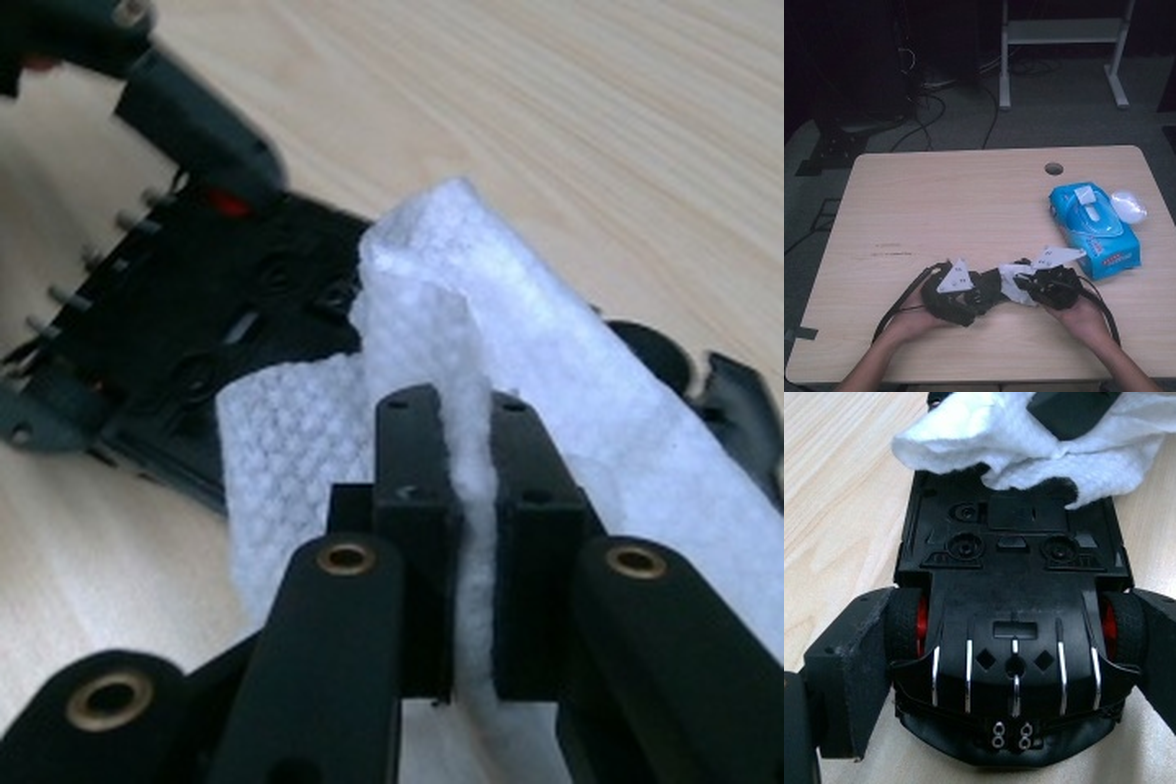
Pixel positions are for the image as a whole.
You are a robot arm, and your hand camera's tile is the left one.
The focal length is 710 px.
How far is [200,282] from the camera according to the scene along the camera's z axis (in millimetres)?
142

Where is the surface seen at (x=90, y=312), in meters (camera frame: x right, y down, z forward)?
(-0.060, -0.016, 0.139)

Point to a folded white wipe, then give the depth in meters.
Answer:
(599, 426), 0.099 meters

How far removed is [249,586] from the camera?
0.316 ft

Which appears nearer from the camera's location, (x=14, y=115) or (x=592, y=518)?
(x=592, y=518)

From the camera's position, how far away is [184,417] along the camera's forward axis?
12.5 cm

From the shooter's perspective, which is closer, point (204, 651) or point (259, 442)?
point (259, 442)

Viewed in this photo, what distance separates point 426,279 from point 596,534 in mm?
42

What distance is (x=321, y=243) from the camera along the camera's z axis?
14.5 centimetres

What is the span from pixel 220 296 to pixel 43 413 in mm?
39

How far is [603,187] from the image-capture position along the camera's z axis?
20.2 centimetres

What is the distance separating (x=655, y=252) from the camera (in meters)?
0.187

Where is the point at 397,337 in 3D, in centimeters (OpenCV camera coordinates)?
(0.1, -0.7, 9.8)

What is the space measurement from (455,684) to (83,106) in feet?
0.749

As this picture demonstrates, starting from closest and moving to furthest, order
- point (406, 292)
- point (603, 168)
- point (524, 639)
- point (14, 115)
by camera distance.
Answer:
point (524, 639)
point (406, 292)
point (603, 168)
point (14, 115)

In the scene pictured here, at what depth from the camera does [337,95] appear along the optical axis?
0.232 m

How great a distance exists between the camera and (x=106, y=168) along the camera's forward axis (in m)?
0.215

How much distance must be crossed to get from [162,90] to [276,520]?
0.100 meters
